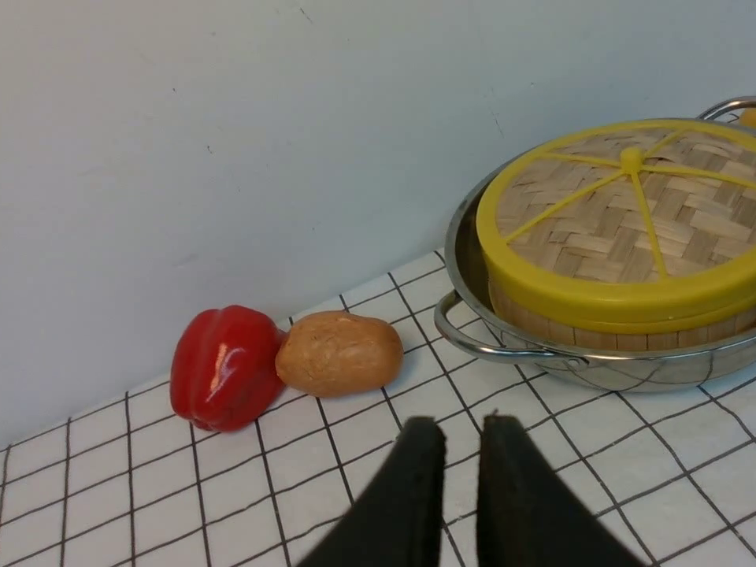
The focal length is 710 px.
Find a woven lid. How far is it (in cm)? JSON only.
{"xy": [643, 215], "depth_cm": 46.9}
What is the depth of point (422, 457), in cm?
9.8
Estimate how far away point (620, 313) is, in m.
0.428
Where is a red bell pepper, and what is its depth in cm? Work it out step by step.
Pixel: (227, 384)
Edges: (225, 431), (229, 306)
Size in the image = √((229 - 225)² + (431 - 306)²) = 125 px
Physical size ≈ 8.9 cm
Depth = focal length × physical size / size in the image = 710 × 8.9 / 125 = 50.6 cm
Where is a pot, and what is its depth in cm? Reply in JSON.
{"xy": [650, 371], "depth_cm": 43.0}
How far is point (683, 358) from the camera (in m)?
0.413
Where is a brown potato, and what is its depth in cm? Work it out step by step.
Pixel: (339, 357)
Edges: (278, 353), (402, 353)
Size in the image = 402 - 278 = 124 px
Physical size ≈ 8.8 cm
Depth = focal length × physical size / size in the image = 710 × 8.8 / 124 = 50.4 cm
